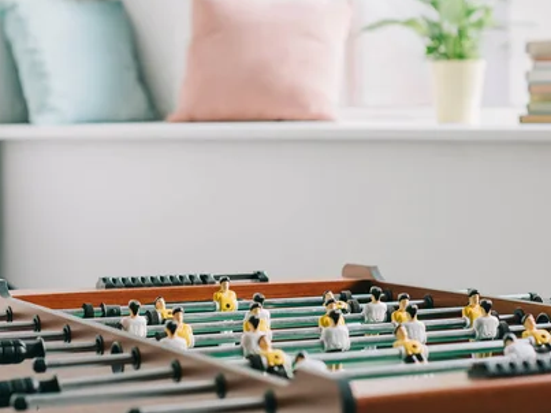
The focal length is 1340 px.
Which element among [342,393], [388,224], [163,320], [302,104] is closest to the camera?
[342,393]

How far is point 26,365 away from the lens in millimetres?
1908

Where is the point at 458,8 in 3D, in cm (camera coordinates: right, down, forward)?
(44, -48, 326)

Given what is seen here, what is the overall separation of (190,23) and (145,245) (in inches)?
29.6

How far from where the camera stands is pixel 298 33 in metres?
3.64

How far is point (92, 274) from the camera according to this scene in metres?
3.84

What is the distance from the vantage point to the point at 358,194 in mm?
3053

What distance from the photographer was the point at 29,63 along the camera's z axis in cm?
401

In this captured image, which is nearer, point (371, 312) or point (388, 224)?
point (371, 312)

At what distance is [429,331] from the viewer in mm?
1801

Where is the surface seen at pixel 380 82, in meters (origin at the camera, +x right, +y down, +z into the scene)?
(0.30, -0.36, 3.86)

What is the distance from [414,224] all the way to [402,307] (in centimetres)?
110

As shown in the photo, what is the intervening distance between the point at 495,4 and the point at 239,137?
78 cm

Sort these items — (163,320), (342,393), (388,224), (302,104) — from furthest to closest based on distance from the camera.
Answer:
(302,104) > (388,224) > (163,320) > (342,393)

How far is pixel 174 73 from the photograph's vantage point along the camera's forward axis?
4.12 m

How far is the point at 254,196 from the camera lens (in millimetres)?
3323

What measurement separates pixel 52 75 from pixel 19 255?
0.56 metres

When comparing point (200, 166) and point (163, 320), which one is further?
point (200, 166)

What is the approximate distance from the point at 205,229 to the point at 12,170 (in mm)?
896

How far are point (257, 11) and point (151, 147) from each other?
0.48m

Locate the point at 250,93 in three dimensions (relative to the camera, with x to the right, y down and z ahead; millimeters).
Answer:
(-66, -302, 3600)

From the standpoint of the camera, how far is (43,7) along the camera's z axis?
160 inches
